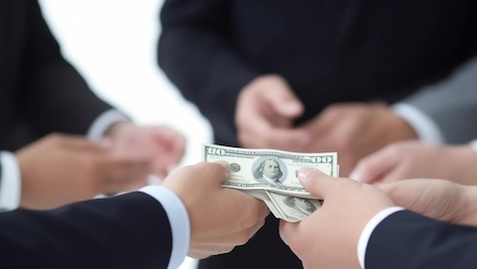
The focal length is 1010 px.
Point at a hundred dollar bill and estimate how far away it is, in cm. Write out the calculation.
Pixel: (270, 168)
Edge pixels: (203, 159), (338, 173)
Apparent size = √((338 - 203)² + (173 - 159)²) = 136 px
Actual size ≈ 15.0 cm
Distance = focal length · actual size / apparent size = 1010 · 15.0 / 136 = 111.4 cm
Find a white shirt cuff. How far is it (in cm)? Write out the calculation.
Pixel: (174, 222)
Edge pixels: (162, 186), (183, 261)
Apparent size = √((183 - 162)² + (261 - 186)²) = 78 px
Actual size ≈ 8.1 cm
Distance = focal length · actual size / apparent size = 1010 · 8.1 / 78 = 104.9 cm
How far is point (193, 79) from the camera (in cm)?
135.2
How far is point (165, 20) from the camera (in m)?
1.401
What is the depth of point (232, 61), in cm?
131.3
